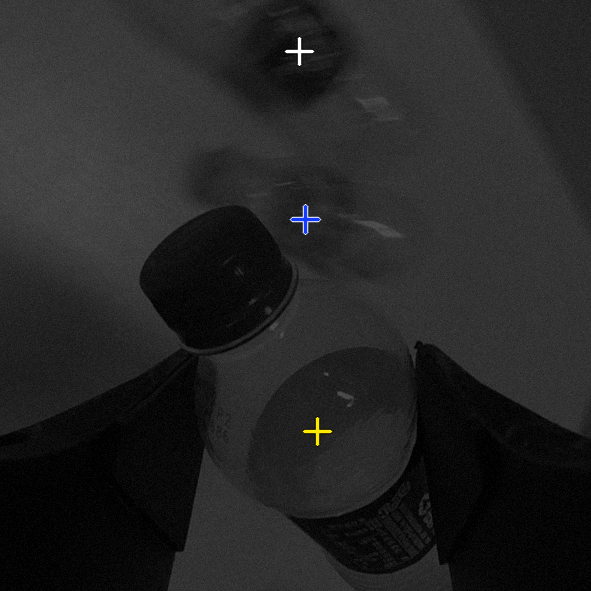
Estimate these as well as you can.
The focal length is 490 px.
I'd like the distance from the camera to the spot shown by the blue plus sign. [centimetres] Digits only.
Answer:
28.7
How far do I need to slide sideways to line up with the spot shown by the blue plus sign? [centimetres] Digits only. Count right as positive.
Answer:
-1.2
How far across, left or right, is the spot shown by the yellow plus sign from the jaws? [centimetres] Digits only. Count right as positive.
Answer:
+0.2
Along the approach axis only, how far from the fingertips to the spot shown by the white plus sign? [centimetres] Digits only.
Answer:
19.4
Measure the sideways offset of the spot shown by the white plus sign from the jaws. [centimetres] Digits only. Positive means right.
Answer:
-1.5
